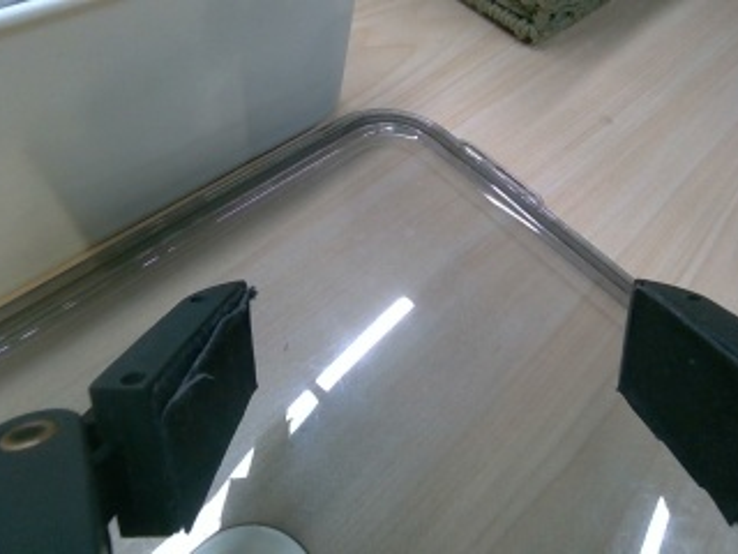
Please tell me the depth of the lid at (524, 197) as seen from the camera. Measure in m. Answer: 0.186 m.
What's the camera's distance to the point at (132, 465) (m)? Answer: 0.065 m.
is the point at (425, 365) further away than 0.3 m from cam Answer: No.
